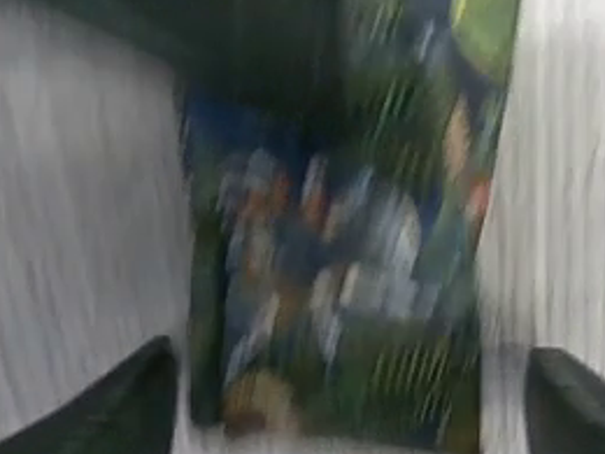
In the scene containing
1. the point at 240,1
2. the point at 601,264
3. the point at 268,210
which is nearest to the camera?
the point at 240,1

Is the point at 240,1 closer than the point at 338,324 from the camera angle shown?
Yes

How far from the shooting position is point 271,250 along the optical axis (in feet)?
0.399

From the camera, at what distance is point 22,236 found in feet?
0.482

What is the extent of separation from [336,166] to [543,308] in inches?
1.98

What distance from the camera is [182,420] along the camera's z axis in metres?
0.159

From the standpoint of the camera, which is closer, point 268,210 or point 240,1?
point 240,1

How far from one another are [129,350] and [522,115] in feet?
0.244

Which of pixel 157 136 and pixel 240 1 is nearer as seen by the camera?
pixel 240 1

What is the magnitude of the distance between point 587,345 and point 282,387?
0.187 feet

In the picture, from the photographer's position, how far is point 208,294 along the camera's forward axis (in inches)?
4.94

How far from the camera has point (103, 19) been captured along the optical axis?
0.332 ft

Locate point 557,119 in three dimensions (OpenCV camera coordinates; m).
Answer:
(0.039, -0.016, 0.136)

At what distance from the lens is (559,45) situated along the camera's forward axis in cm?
13.2

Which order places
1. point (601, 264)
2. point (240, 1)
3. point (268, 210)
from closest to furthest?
point (240, 1) < point (268, 210) < point (601, 264)

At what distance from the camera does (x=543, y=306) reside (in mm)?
148

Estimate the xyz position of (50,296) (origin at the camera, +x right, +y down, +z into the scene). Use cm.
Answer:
(-4.0, 1.1, 15.1)

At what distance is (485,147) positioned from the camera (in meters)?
0.123

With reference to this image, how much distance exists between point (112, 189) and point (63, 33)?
24mm

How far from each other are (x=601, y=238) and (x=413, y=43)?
49 millimetres

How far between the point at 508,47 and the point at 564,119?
19 millimetres

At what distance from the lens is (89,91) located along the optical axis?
0.452ft

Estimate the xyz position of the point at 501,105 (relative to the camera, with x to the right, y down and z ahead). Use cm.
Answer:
(2.8, -1.7, 12.5)
